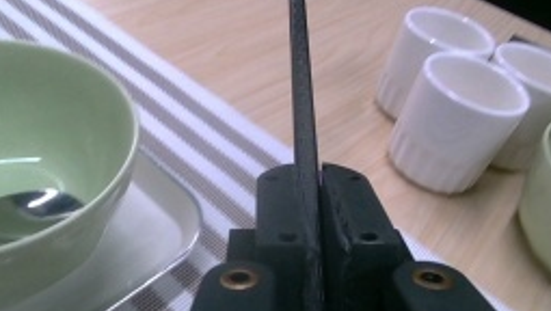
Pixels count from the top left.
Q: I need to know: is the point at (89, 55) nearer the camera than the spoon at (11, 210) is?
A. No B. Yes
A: A
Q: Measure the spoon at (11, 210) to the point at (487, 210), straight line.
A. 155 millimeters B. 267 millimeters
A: B
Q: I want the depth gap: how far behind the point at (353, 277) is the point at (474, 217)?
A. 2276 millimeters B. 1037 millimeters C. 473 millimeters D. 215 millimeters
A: D
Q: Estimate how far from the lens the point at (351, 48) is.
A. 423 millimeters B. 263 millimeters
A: A
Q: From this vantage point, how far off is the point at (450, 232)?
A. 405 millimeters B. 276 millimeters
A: B
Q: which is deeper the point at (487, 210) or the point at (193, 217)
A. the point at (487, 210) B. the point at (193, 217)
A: A
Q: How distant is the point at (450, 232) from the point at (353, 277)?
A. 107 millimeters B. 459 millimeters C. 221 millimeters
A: C
